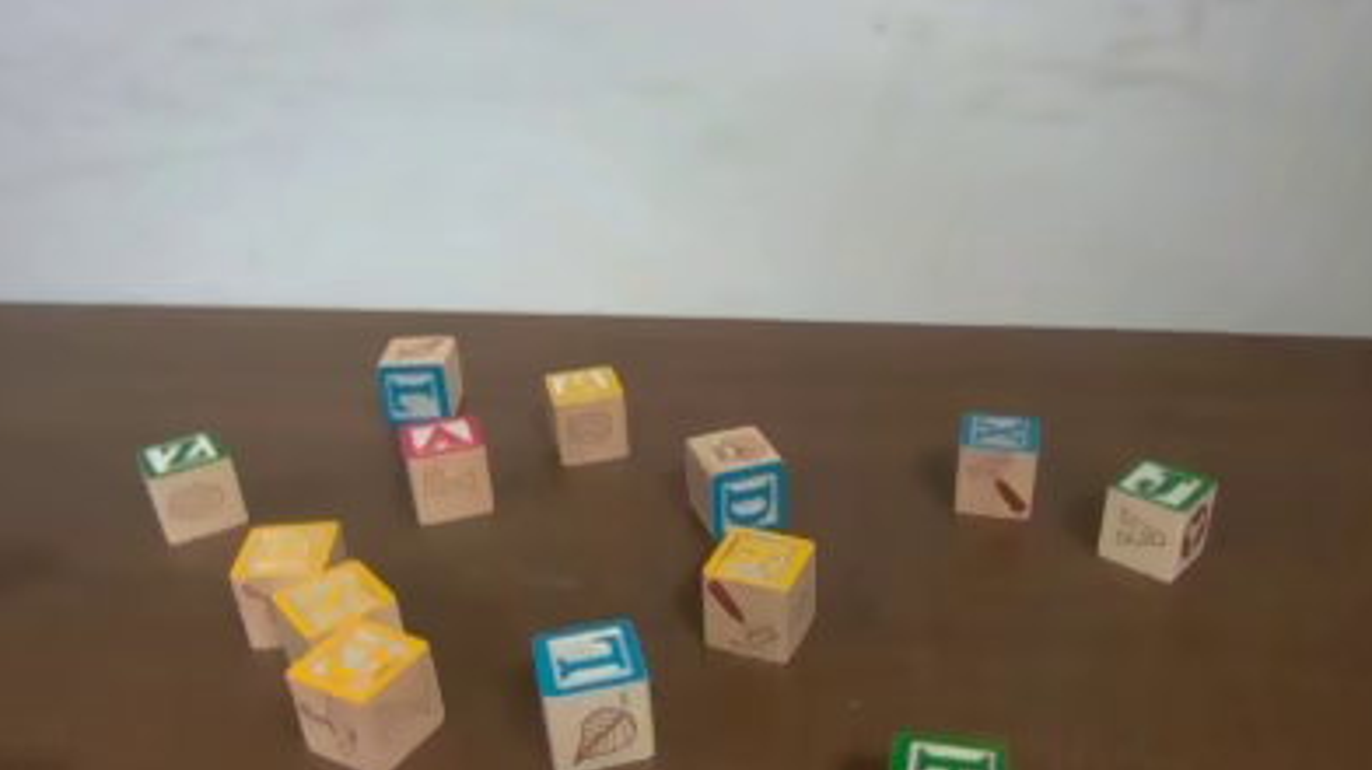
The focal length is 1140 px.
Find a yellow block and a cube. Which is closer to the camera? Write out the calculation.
Yellow block: pixel (761, 558), depth: about 38.1 cm
Cube: pixel (589, 663), depth: about 33.3 cm
Compare the depths: 33.3 < 38.1
Closer to the camera: cube
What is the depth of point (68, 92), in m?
0.615
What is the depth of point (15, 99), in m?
0.618
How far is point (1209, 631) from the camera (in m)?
0.399
